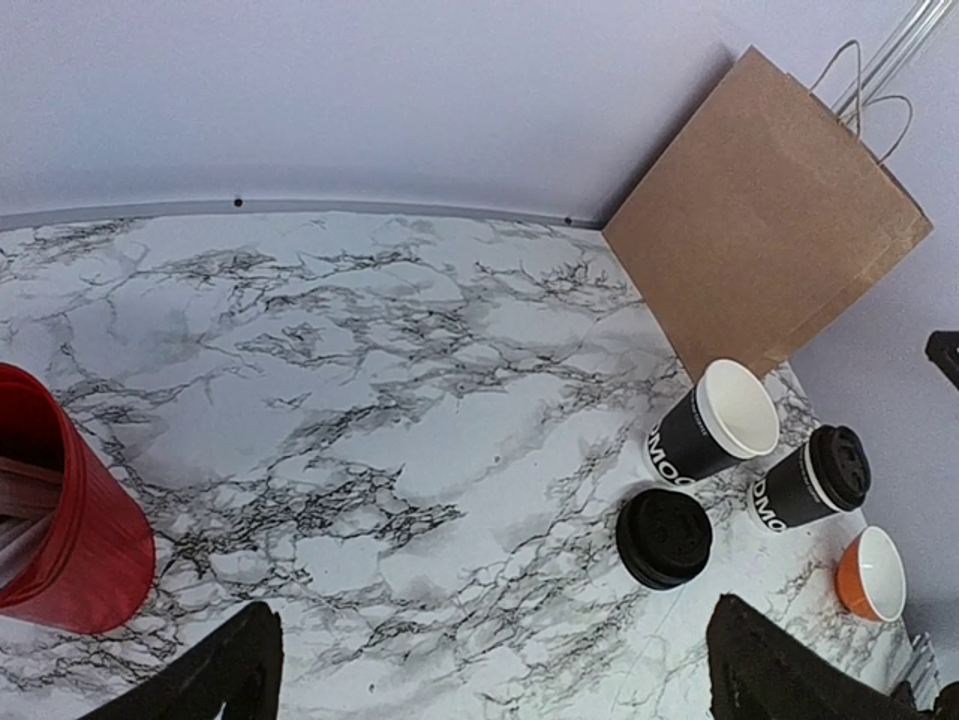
Shove the black lid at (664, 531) away from the glossy red cup at (84, 584): does it go right or left in this picture?
Right
Between the black lid and the glossy red cup at (84, 584), which has the smaller pixel column number, counting from the image's left edge: the black lid or the glossy red cup at (84, 584)?
The glossy red cup
Which of the gripper's sides, right or left, faces the black cup at (824, 480) from the wrist camera's view?
Right
In a nearest-first ordering of the black lid and the glossy red cup at (84, 584) by distance from the camera, would placing the glossy red cup at (84, 584) second be correct or wrong?
Wrong
